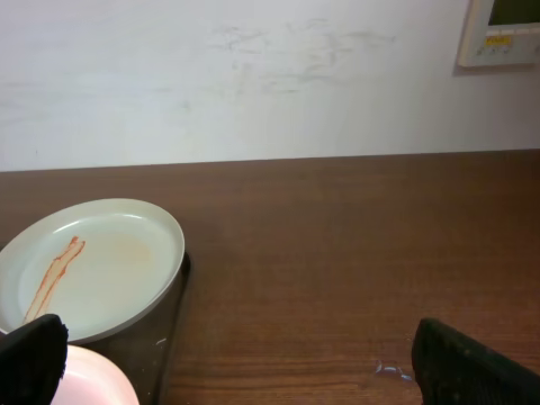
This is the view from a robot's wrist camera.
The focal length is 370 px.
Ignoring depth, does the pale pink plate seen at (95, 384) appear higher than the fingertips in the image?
No
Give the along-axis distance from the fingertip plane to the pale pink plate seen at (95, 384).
About 10.3 centimeters
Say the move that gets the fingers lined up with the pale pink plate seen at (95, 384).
Left 9.9 centimeters / down 14.9 centimeters
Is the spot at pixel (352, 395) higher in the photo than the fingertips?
No
